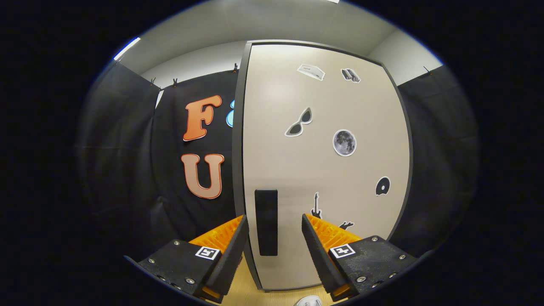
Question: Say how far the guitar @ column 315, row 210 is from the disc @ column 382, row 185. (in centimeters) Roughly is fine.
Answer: Straight line: 14 cm.

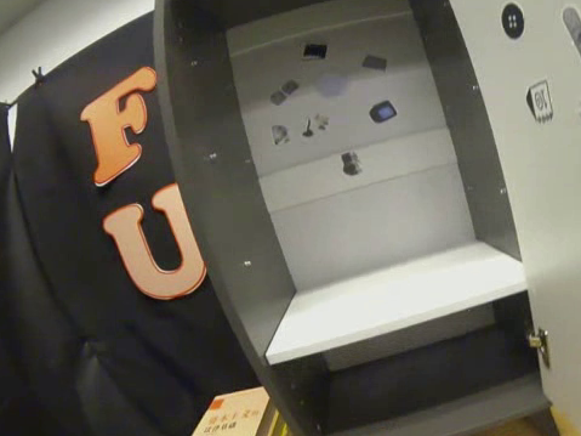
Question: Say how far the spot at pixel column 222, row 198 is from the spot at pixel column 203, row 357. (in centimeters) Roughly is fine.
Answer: Straight line: 73 cm.

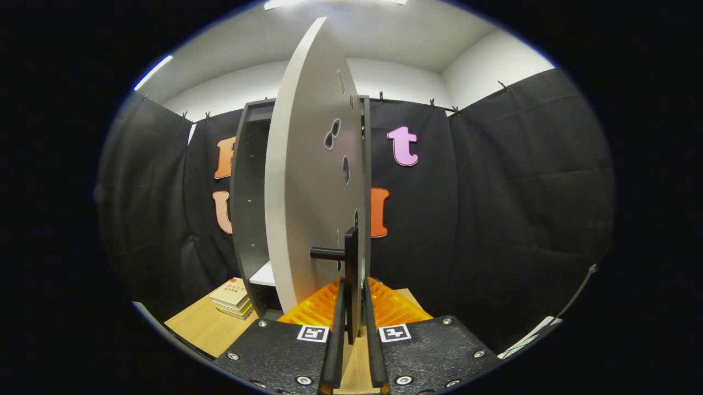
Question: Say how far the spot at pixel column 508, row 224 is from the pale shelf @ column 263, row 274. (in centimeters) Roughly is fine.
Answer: Straight line: 115 cm.

